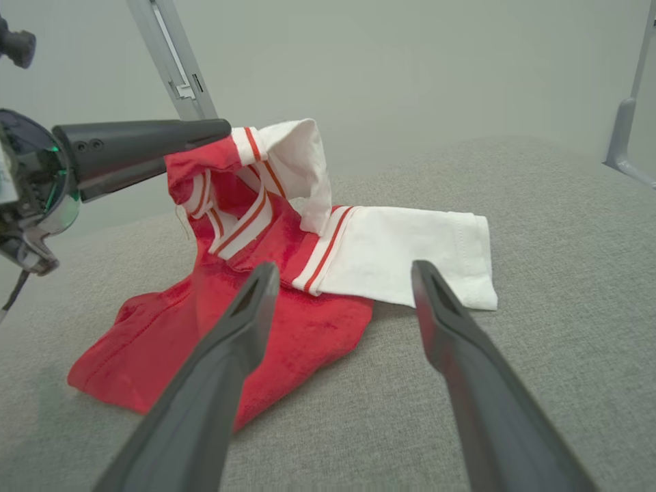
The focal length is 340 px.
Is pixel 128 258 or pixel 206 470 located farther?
pixel 128 258

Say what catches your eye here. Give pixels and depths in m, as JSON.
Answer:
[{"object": "garment", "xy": [318, 321], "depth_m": 0.205}]

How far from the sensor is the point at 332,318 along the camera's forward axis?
0.680 ft

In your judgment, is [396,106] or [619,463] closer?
[619,463]

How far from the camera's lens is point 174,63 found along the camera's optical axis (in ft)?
2.15

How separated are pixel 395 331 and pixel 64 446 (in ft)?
0.73

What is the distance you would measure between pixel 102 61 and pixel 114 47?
1.46 inches

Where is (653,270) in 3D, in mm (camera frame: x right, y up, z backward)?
(221, -17, -220)

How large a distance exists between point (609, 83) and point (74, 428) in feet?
3.63

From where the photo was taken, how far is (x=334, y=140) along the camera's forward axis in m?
0.77

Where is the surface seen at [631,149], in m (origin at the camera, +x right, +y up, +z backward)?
(0.828, 0.262, -0.883)

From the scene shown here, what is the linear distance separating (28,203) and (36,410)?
0.18 metres

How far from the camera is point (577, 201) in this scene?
0.30m

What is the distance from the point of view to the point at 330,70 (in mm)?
687

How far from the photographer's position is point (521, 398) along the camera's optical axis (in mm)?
63

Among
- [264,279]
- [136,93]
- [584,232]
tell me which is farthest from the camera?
[136,93]

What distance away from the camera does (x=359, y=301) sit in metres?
0.22

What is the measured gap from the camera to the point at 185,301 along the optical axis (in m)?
0.27
